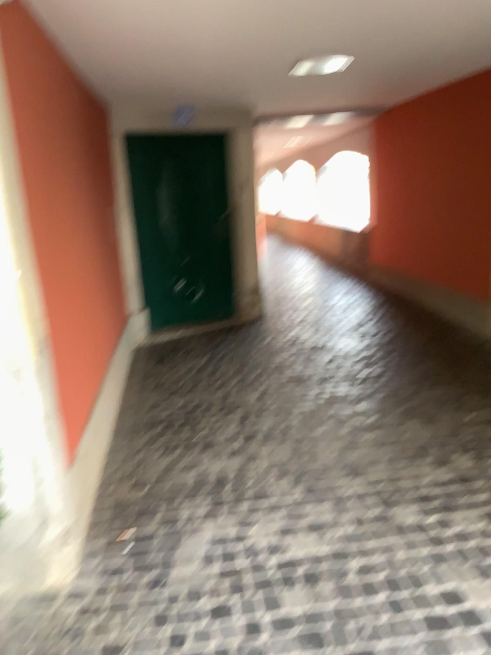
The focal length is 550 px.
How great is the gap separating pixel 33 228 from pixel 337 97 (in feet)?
11.6

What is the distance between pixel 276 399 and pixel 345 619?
1.91m

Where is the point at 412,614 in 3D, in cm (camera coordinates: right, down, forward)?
(56, 97, 184)

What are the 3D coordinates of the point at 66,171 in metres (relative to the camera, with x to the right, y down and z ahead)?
(-0.93, -0.80, 2.83)

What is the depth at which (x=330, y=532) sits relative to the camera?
229cm

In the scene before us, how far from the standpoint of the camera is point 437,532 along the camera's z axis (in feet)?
7.34

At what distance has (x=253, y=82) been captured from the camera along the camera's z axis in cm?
384

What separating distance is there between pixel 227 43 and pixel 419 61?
1.44 meters

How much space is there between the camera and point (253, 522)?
7.81ft

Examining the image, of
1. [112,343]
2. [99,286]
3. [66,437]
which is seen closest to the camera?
[66,437]

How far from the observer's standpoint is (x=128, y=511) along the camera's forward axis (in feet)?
8.24

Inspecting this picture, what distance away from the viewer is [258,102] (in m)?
4.62

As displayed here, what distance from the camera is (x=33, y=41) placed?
90.6 inches

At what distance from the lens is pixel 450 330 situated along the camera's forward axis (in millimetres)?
4883

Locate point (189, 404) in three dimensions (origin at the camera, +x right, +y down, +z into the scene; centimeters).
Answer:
(-39, 53, 369)

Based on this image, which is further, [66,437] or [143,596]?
[66,437]

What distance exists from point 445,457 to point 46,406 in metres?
1.95

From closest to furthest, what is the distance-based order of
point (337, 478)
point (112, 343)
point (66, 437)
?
point (66, 437), point (337, 478), point (112, 343)

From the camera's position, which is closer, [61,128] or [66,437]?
[66,437]

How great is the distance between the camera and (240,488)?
264 cm

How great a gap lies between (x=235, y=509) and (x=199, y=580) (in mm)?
458

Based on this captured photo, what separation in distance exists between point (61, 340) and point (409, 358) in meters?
2.80

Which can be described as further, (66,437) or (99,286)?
(99,286)
